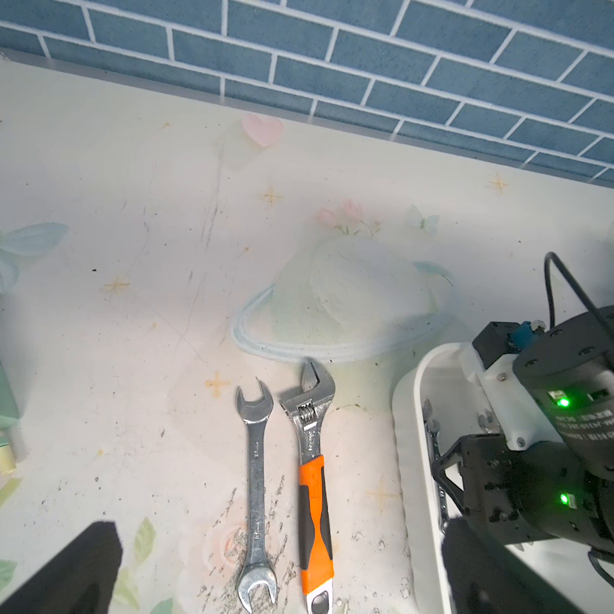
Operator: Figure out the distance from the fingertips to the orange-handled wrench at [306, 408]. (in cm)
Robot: 24
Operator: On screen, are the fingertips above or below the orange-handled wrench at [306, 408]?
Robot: below
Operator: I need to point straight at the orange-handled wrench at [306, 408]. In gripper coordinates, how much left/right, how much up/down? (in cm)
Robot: right: 2 / down: 13
